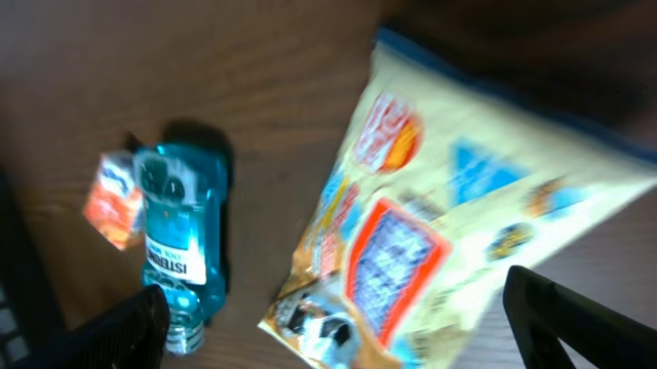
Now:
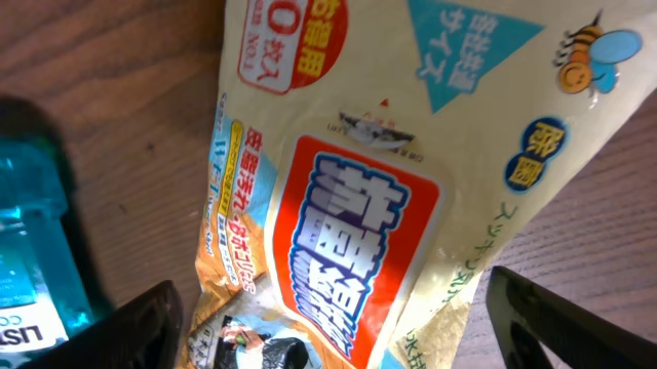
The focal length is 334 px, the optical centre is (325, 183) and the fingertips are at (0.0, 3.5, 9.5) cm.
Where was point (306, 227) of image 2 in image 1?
[373, 249]
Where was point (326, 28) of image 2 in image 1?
[408, 142]
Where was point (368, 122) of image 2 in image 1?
[417, 201]
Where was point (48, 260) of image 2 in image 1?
[209, 229]
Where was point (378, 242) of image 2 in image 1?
[412, 268]
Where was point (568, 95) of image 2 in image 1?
[530, 218]
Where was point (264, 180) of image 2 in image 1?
[352, 216]
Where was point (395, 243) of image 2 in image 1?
[422, 271]
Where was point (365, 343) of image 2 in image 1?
[393, 328]
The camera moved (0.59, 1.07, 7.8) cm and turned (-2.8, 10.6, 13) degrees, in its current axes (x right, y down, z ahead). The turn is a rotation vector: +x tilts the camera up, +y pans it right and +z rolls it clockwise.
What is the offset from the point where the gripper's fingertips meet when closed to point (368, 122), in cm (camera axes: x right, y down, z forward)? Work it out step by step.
Match in image 1: (417, 201)
Lens distortion: small
With the camera's turn undone = (417, 201) rotated by (2.8, -10.6, -13) degrees = (353, 171)
Parallax in y = 171 - 122 = 49 px
Pixels from centre = 171 - 183 = -12 px
Depth = (focal length * move down - pixels from centre * move ahead) / parallax = (334 * 1.07 - (-12) * 7.8) / 49 = (357.38 - (-93.6)) / 49 = 450.98 / 49 = 9.2 cm
Right of the camera = (x - centre x) * depth / focal length = (368 - 325) * 9.2 / 334 = 1.2 cm
Down from the camera = (y - centre y) * depth / focal length = (122 - 183) * 9.2 / 334 = -1.7 cm
From the fingertips = (right, down, depth) - fingertips = (1.2, -1.7, 9.2) - (0.0, 3.5, 9.5) = (1.2, -5.2, -0.3) cm
Between the fingers? no
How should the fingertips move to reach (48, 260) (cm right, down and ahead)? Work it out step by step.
Match in image 1: (209, 229)
Lens distortion: small
With the camera's turn undone = (209, 229) rotated by (2.8, -10.6, -13) degrees = (149, 250)
Parallax in x = 149 - 48 = 101 px
Pixels from centre = 149 - 325 = -176 px
Depth = (focal length * move right - pixels from centre * move ahead) / parallax = (334 * 0.59 - (-176) * 7.8) / 101 = (197.06 - (-1372.8)) / 101 = 1569.86 / 101 = 15.5 cm
Right of the camera: about -13.0 cm
Down from the camera: about 3.7 cm
From the fingertips = (right, down, depth) - fingertips = (-13.0, 3.7, 15.5) - (0.0, 3.5, 9.5) = (-13.0, 0.2, 6.0) cm
Between the fingers? no
